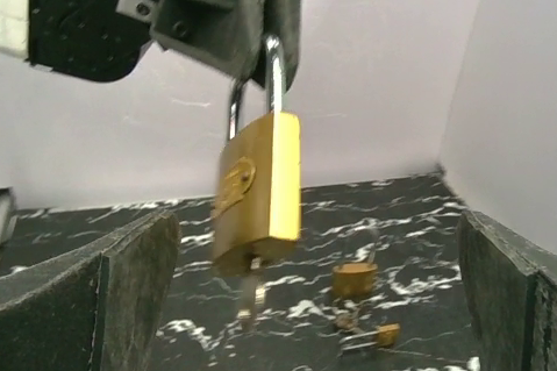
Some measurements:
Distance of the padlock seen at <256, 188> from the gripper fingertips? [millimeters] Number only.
20
